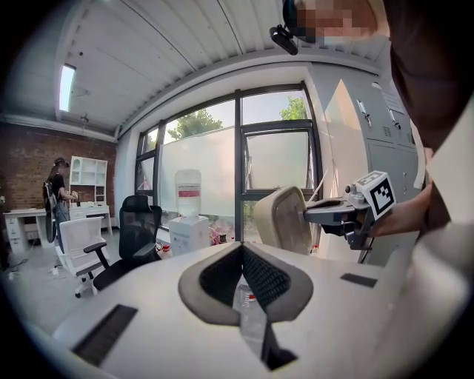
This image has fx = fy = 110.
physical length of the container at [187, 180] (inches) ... 18.2
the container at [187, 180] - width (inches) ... 9.3
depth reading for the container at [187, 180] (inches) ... 39.6
